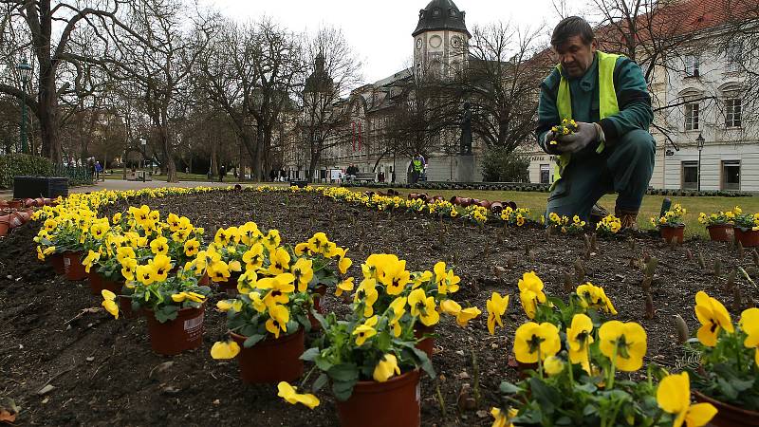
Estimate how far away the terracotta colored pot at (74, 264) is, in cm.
369.5
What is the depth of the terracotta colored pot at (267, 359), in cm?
185.7
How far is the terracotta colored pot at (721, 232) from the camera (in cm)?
491.0
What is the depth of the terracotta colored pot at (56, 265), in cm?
399.9
